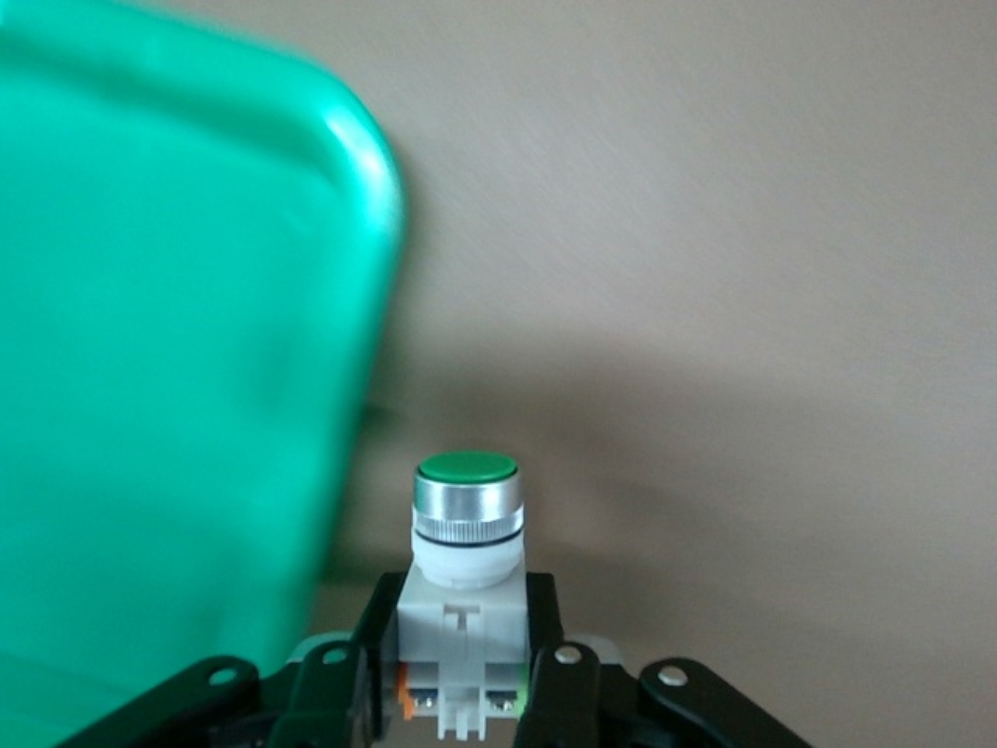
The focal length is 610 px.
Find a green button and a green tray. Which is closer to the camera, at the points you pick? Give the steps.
Green button: at (452, 466), depth ≈ 14.0 cm
Green tray: at (203, 194), depth ≈ 18.7 cm
Comparison: 14.0 < 18.7
Closer to the camera: green button
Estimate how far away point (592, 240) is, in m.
0.184
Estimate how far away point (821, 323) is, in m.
0.184
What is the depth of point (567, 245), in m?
0.185
